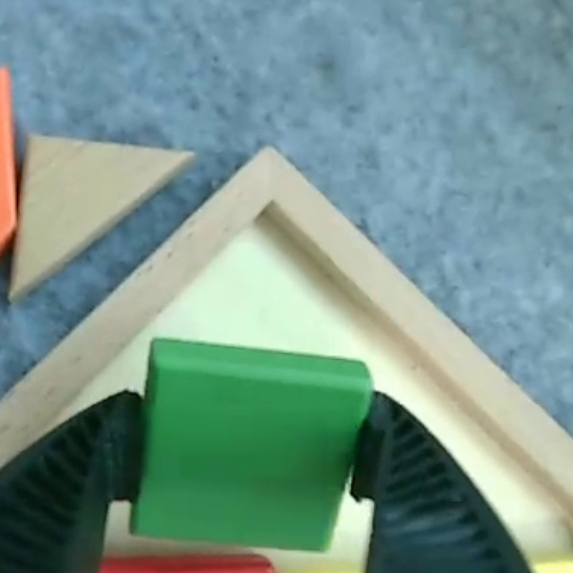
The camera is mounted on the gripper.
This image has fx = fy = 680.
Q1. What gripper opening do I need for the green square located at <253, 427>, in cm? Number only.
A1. 3.5

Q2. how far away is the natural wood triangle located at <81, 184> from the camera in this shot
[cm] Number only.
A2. 13.9

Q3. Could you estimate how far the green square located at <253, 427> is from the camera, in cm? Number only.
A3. 11.1

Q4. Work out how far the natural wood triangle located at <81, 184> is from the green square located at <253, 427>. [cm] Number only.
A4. 6.2

